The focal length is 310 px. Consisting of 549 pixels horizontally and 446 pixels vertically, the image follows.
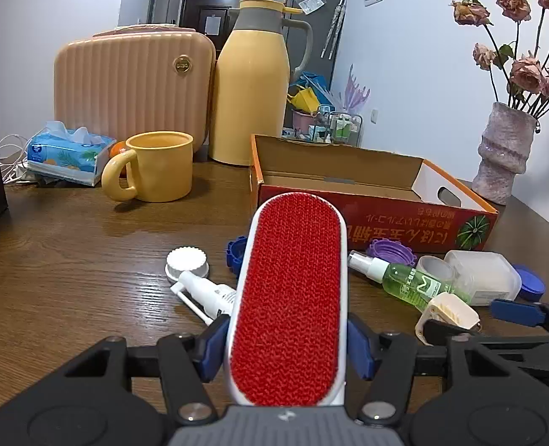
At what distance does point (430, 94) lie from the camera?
128.2 cm

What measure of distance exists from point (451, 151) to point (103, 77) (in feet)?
4.095

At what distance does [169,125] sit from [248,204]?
0.748 feet

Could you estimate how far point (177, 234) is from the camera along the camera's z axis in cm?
34.7

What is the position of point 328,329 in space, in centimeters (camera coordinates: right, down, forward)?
(2.3, 4.5, 12.7)

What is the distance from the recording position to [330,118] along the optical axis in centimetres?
206.7

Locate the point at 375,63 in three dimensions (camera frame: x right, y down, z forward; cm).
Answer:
(67.9, -110.9, 188.6)

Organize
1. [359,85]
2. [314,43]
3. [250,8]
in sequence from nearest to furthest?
[250,8] → [359,85] → [314,43]

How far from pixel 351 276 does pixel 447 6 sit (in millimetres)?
1495

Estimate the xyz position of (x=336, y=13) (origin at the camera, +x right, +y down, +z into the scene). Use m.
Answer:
(0.577, -2.064, 2.545)

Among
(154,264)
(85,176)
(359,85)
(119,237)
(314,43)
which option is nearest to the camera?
(154,264)

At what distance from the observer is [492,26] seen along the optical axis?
0.793 m

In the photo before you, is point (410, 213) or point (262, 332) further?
point (410, 213)

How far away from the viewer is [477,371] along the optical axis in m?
0.076

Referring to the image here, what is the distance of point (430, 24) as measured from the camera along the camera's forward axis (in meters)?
1.212

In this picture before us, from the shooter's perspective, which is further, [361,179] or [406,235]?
[361,179]

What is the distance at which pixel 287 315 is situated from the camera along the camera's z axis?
131 millimetres

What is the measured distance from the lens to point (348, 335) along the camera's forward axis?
125mm

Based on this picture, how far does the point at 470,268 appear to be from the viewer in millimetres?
282

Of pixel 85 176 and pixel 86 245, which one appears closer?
pixel 86 245

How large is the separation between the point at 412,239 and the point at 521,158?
50.0 cm

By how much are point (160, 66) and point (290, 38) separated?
270.2cm

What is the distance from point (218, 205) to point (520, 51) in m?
1.054
